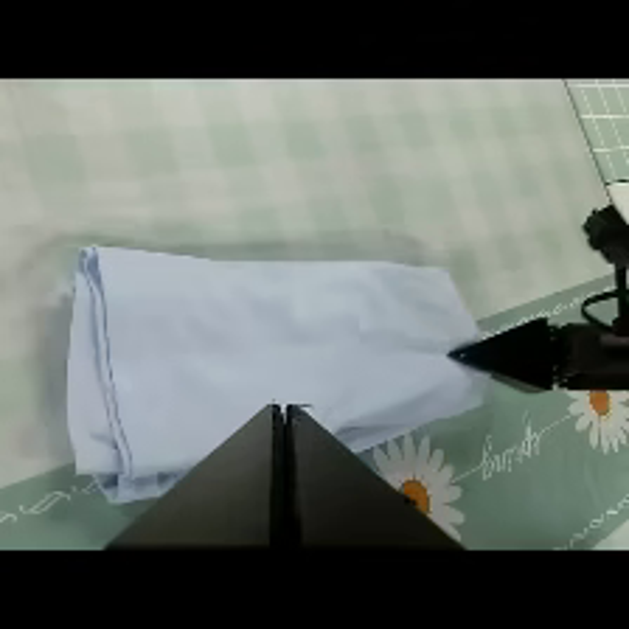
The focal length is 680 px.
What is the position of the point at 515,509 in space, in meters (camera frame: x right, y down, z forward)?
(0.216, 0.179, 0.655)

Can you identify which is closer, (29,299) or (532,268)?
(29,299)

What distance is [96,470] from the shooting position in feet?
1.50

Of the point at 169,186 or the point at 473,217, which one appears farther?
the point at 473,217

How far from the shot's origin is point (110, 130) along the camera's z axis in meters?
0.52

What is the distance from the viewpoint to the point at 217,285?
53.0 centimetres

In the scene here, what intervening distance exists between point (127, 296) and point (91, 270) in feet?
0.10

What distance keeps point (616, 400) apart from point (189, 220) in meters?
0.55

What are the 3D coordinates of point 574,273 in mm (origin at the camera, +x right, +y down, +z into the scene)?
(332, -61, 796)

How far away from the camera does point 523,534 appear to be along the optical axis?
0.65 meters

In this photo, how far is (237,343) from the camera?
0.53 m

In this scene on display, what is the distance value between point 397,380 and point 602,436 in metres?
0.32

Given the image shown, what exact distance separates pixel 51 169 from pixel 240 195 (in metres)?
0.15

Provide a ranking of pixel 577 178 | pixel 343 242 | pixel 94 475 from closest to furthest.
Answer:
pixel 94 475 < pixel 343 242 < pixel 577 178

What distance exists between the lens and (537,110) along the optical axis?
0.84m

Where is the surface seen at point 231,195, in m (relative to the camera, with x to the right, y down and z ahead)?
(-0.052, -0.109, 0.565)

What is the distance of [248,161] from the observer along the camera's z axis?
583mm

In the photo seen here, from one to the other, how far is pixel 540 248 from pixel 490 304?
4.88 inches

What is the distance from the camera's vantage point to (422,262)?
66.6cm

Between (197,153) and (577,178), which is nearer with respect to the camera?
(197,153)

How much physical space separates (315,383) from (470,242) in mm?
270

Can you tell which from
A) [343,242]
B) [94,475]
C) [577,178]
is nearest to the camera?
[94,475]

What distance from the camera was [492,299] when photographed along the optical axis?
0.71m
